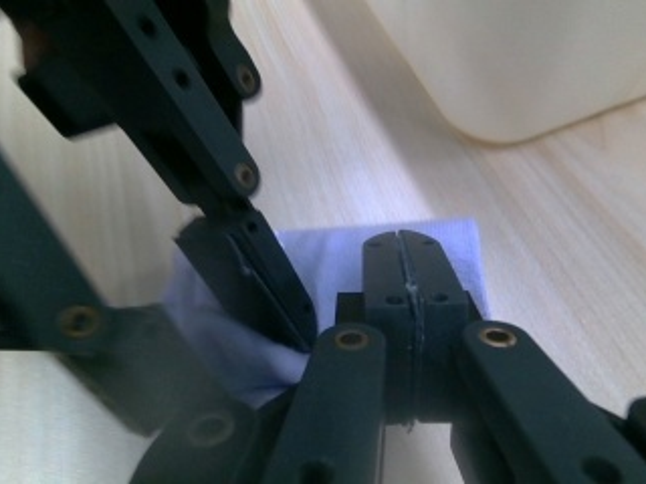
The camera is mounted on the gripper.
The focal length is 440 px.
What distance is the point at column 610, row 188 from the camera at?
Answer: 14.7 centimetres
Say which is nearer to the lens: the point at column 566, row 319 or the point at column 257, row 107.
Answer: the point at column 566, row 319
For this image, determine the depth of the point at column 576, row 85.
Answer: 13.8 centimetres
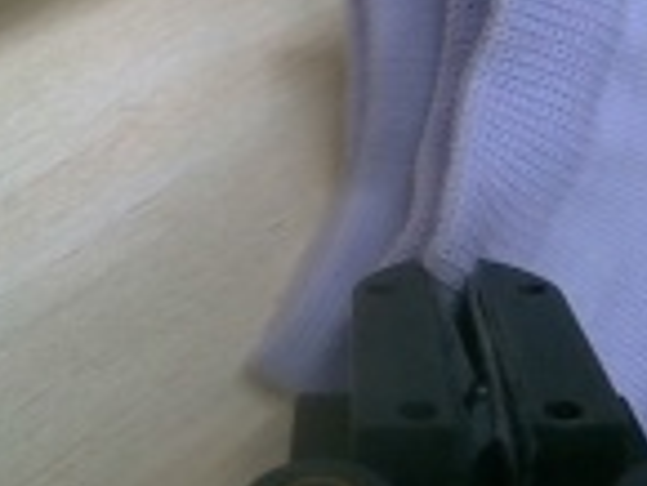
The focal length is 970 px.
What distance is the point at column 537, row 305 from the camera at?
Answer: 9.1 centimetres
Say which is nearer to the lens: the point at column 122, row 479 or the point at column 542, row 439.
Answer: the point at column 542, row 439
For this image, determine the depth of the point at column 501, row 211.
Answer: 10.6 centimetres
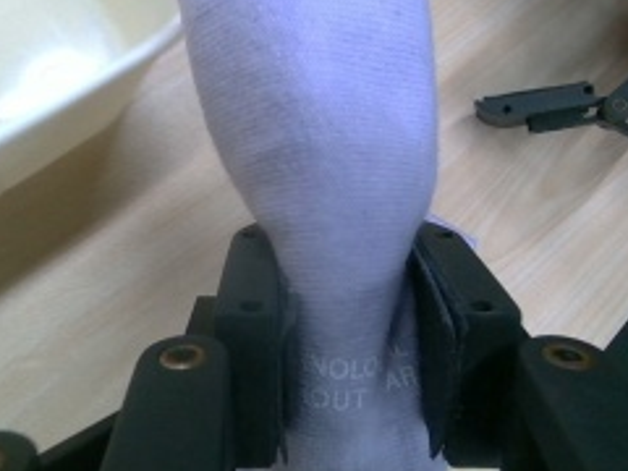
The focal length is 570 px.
What distance is the point at column 417, row 181 from the camera at?
Answer: 8.0 centimetres
Say which is nearer to the lens: the point at column 119, row 3 or the point at column 357, row 208.
Answer: the point at column 357, row 208
For this image, determine the depth of the point at column 566, row 95.
Answer: 20.0 centimetres
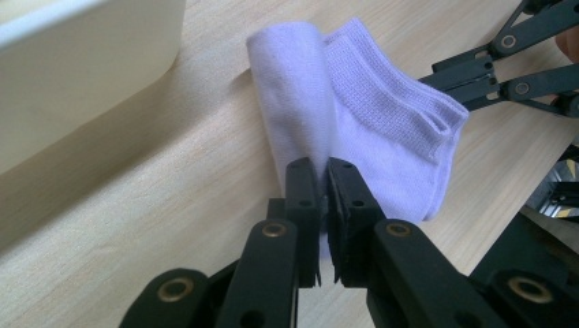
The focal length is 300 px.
What distance is the point at column 11, row 159 from the camera at?
Answer: 9.7 centimetres
Say which is nearer to the lens: the point at column 265, row 75 or the point at column 68, row 157.
Answer: the point at column 265, row 75
For this image, determine the depth of the point at column 101, row 190.
Answer: 11.6 centimetres
